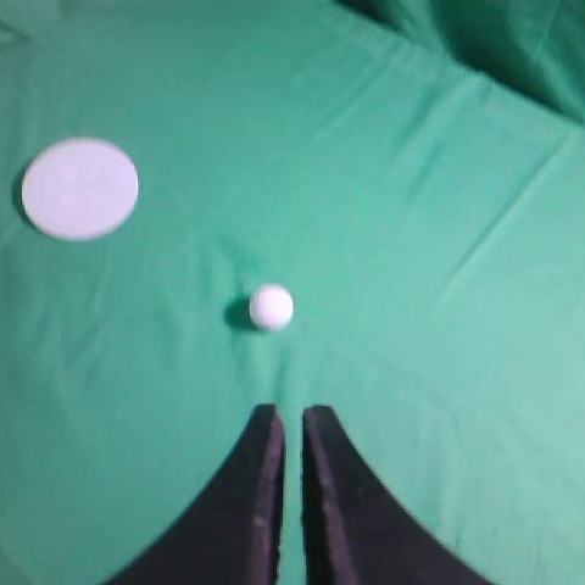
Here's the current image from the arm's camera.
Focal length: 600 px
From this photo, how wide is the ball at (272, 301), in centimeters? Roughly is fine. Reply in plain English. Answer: Maybe 4 cm.
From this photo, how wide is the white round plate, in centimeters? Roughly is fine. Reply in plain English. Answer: Maybe 12 cm.
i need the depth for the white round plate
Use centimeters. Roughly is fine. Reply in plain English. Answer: Roughly 65 cm from the viewpoint.
